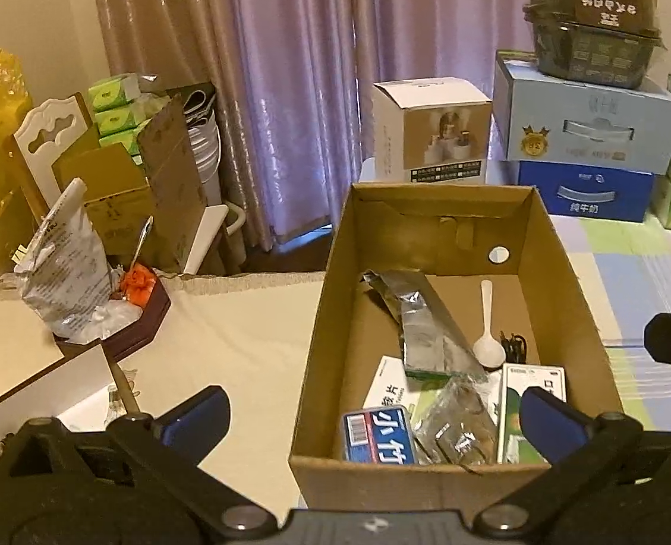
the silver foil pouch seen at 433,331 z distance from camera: 0.401 m
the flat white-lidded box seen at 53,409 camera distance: 0.737 m
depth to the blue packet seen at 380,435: 0.321 m
